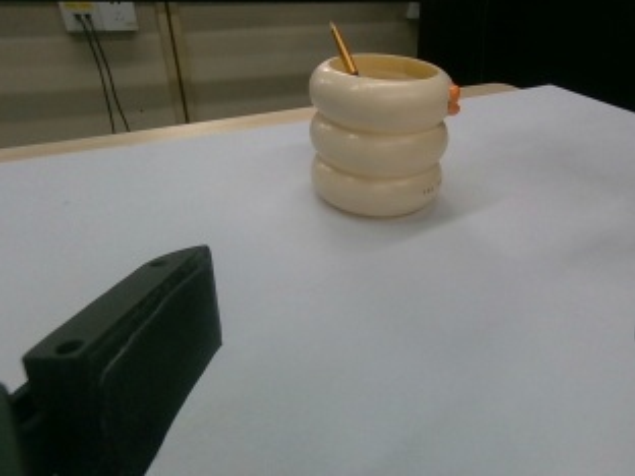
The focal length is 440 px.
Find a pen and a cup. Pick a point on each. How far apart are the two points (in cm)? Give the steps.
Pen: at (336, 33), depth ≈ 32.0 cm
Cup: at (377, 123), depth ≈ 28.1 cm
Gap in the image plane ≈ 8.1 cm
Depth gap = 32.0 - 28.1 = 3.9 cm
Distance = sqrt(gap in the image plane^2 + depth gap^2) = sqrt(8.1^2 + 3.9^2) = 9.0 cm
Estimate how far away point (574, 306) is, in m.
0.261
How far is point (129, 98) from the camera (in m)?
1.319
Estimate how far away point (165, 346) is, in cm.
7.1
